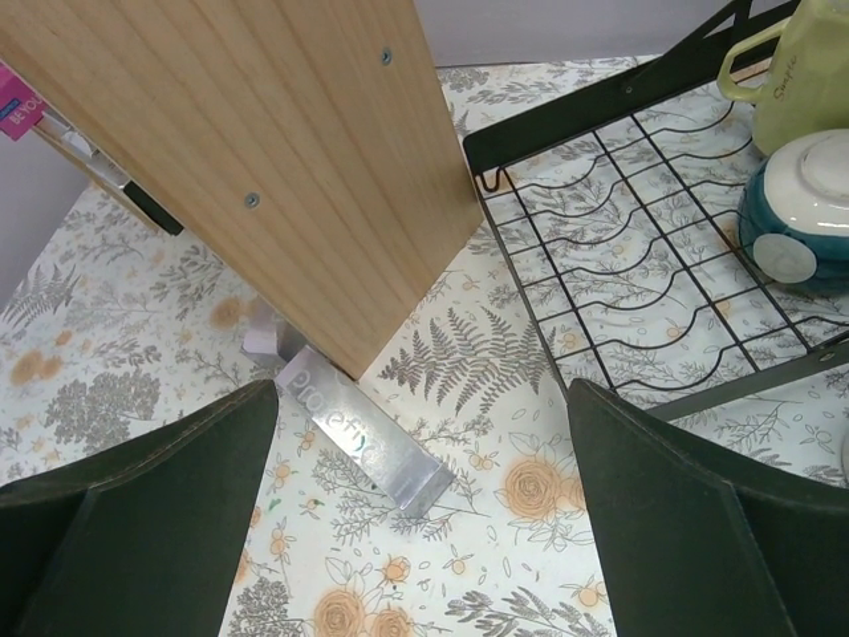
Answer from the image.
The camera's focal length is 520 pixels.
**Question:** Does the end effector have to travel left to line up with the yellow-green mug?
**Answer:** Nope

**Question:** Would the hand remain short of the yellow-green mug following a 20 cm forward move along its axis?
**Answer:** Yep

